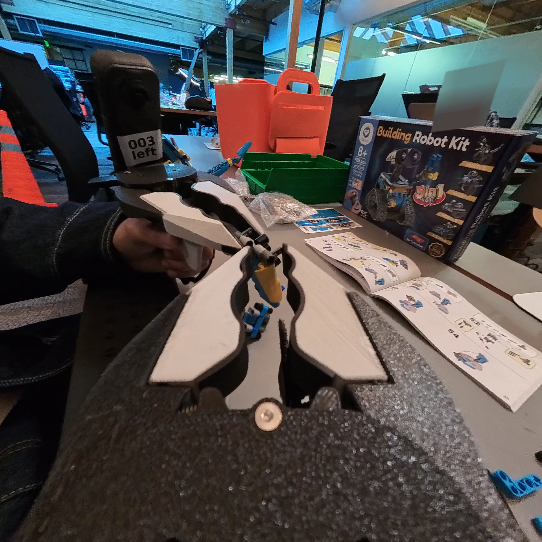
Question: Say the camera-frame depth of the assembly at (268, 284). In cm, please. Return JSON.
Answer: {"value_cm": 15.5}

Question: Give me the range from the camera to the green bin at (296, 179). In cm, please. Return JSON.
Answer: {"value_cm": 59.9}

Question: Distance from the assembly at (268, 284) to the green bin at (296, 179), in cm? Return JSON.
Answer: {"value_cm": 51.4}

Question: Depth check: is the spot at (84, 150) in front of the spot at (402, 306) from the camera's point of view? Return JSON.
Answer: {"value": false}

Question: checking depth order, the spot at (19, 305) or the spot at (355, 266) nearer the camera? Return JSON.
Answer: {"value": "spot at (355, 266)"}

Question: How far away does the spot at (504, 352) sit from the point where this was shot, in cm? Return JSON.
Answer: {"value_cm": 28.0}

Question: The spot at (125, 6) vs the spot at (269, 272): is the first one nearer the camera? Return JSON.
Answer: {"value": false}

